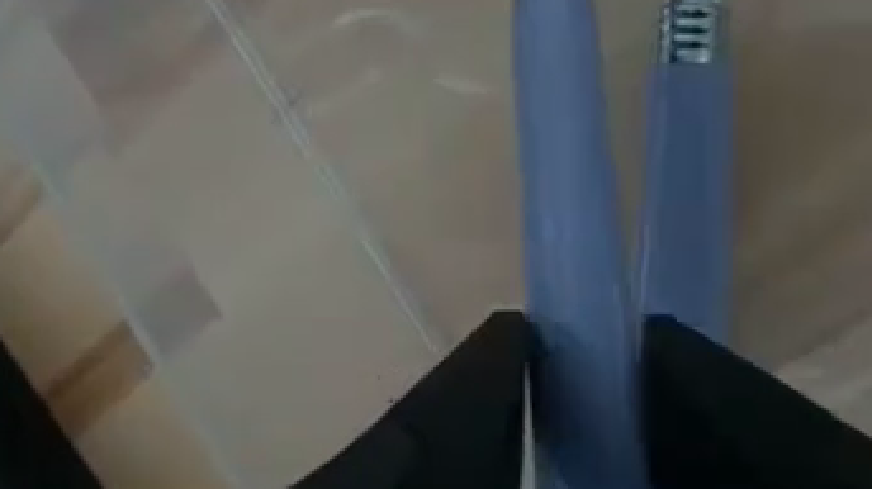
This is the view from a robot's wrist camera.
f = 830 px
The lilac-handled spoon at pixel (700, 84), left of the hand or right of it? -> Right.
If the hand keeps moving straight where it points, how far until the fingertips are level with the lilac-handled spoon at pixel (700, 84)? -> 2.8 cm.
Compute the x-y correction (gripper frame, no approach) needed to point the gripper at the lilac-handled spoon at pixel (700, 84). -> 1.7 cm right / 3.2 cm up.
